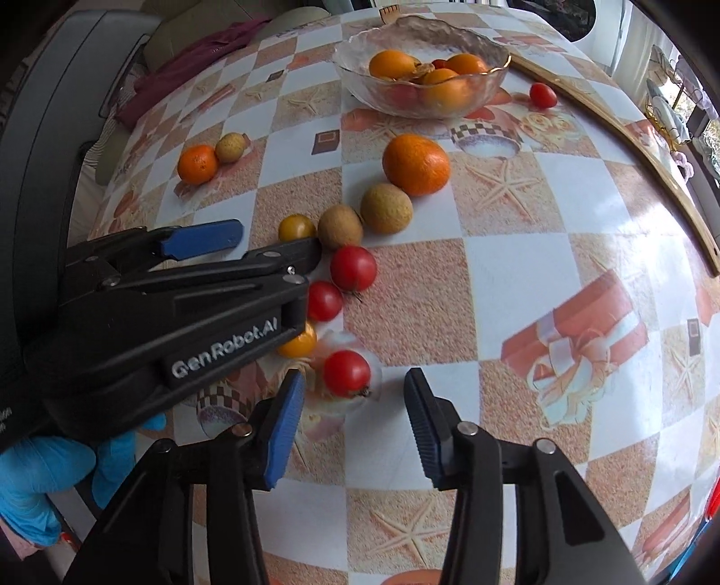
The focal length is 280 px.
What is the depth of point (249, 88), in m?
0.237
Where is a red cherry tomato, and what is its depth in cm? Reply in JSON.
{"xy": [346, 372], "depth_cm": 11.8}
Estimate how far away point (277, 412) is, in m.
0.083
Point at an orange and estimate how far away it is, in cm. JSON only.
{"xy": [416, 163], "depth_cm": 12.0}
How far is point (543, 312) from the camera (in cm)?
11.5
